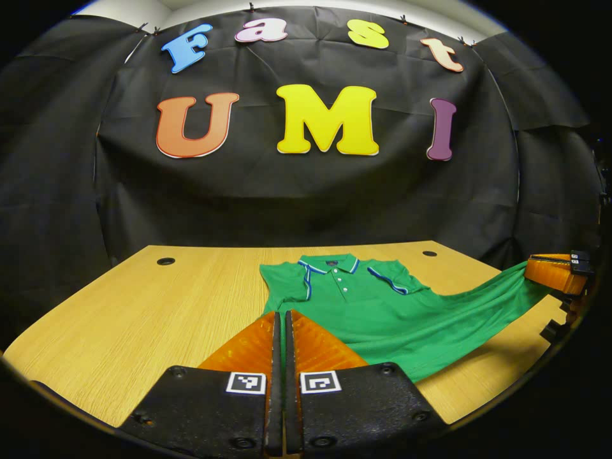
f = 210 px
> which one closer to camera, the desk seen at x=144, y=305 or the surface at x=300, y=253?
desk seen at x=144, y=305
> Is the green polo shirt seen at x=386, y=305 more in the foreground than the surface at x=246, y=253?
Yes
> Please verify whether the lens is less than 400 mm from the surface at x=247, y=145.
No
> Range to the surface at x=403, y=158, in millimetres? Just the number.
620
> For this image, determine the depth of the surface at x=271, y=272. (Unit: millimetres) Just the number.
461
